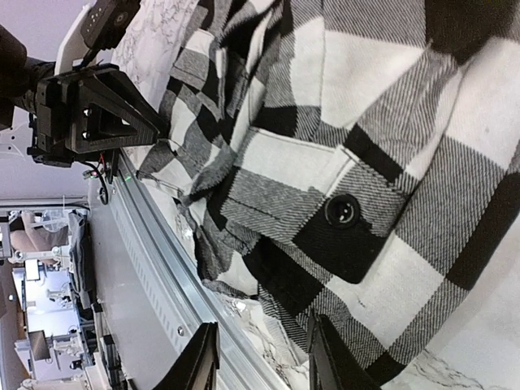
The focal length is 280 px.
On the horizontal axis of the image, the gripper is positioned relative to the cloth at (338, 160) on the left.
The sideways direction that takes the gripper away from the black button is left.
